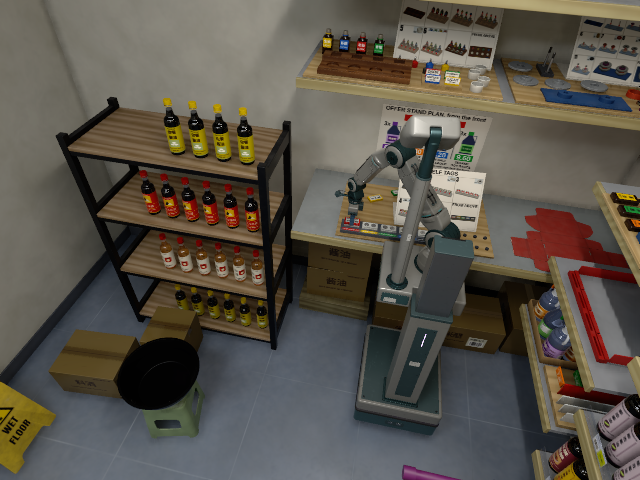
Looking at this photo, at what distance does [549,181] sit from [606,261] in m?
0.52

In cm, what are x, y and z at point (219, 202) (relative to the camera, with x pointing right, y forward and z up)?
(-53.1, 214.3, 19.8)

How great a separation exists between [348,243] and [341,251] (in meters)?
0.40

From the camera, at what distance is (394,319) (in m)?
2.49

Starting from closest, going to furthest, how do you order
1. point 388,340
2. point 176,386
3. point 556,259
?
1. point 556,259
2. point 176,386
3. point 388,340

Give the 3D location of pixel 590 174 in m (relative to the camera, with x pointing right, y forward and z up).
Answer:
(1.445, 2.166, 0.350)

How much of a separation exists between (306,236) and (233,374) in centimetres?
100.5

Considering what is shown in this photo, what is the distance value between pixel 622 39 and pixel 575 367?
137.4cm

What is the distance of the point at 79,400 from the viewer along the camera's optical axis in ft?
7.44

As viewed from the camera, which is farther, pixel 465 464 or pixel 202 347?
pixel 202 347

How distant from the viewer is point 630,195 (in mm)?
1411

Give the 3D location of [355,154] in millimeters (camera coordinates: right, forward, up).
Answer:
(208, 2376, 501)

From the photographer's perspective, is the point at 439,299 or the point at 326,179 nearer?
the point at 439,299

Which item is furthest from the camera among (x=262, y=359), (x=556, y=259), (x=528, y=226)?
(x=262, y=359)

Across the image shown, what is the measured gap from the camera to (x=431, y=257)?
1.43 metres

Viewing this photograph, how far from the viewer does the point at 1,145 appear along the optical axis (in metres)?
2.05

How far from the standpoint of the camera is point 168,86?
233.0cm

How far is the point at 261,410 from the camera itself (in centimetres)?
226.9

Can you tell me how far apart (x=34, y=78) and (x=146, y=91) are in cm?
55.1

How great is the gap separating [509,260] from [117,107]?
2.10 m

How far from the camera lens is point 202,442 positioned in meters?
2.13

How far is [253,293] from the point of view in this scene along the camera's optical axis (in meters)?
2.21

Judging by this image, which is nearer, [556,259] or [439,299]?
[439,299]
